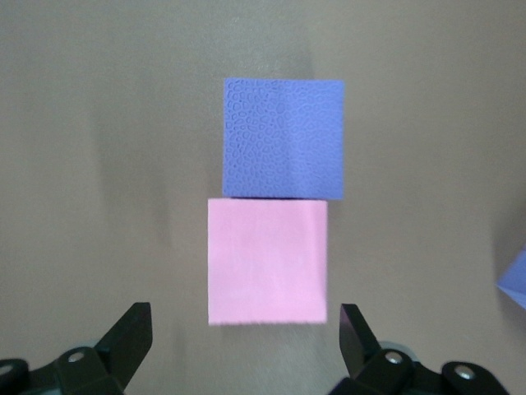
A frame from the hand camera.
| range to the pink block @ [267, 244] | 6.2 in |
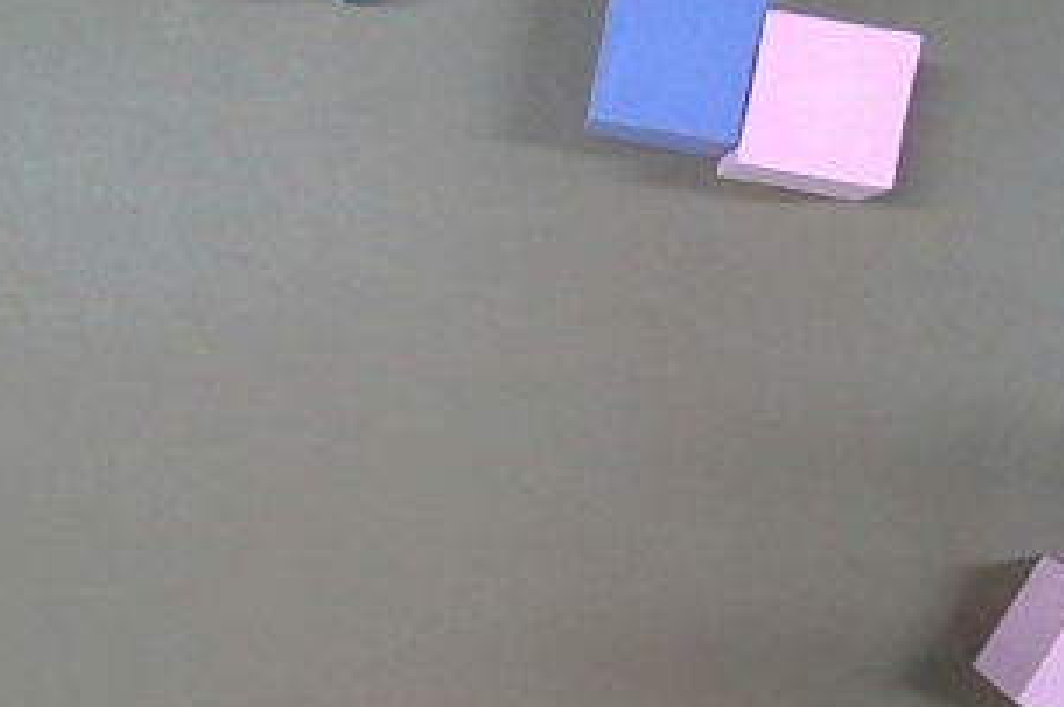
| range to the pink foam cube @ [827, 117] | 20.9 in |
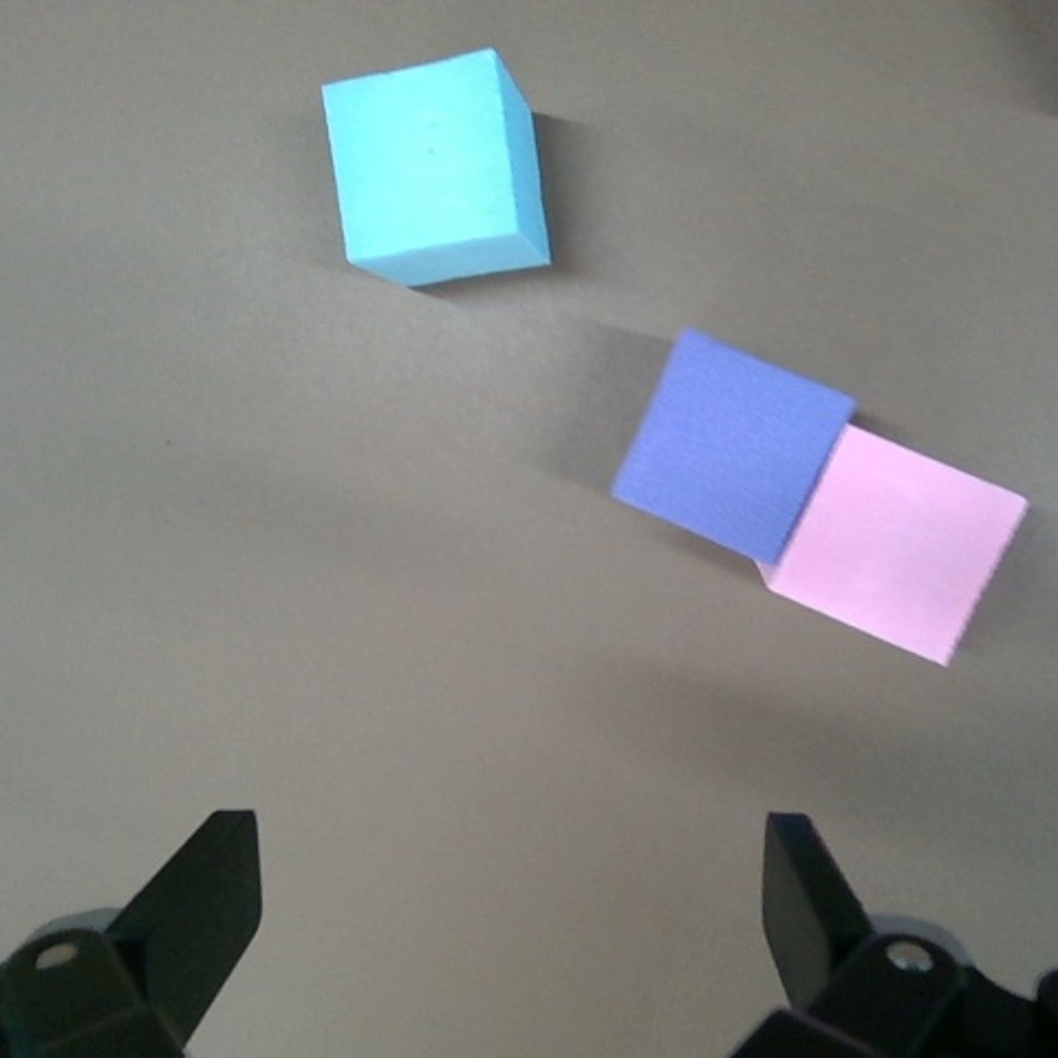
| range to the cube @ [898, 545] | 10.8 in |
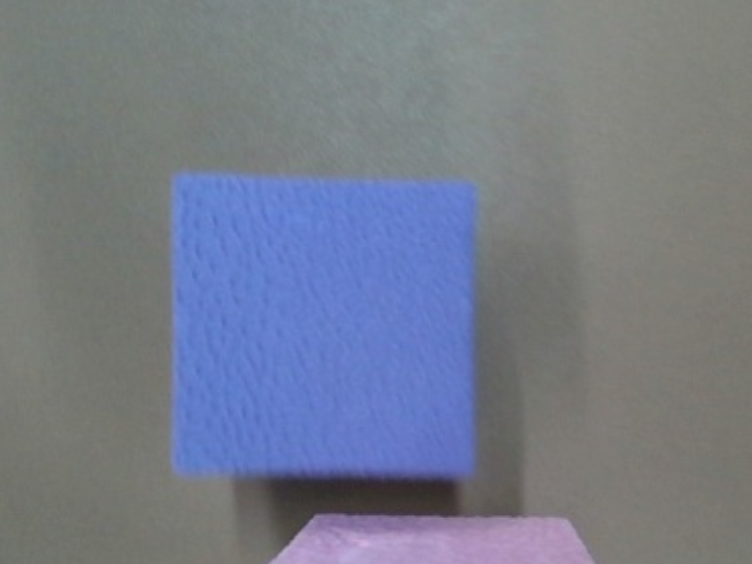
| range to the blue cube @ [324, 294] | 6.1 in |
